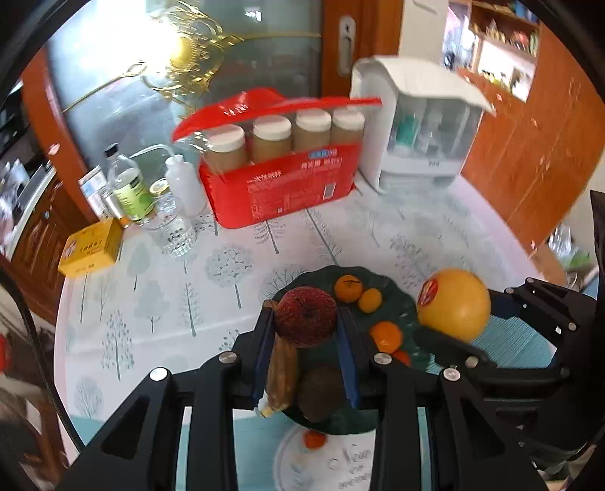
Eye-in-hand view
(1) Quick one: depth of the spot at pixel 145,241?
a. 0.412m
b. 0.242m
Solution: a
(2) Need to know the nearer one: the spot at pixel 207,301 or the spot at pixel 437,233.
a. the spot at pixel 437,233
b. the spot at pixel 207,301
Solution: b
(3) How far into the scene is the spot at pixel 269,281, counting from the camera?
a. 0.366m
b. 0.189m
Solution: a
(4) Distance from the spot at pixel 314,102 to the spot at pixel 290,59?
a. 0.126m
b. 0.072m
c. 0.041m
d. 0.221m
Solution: d
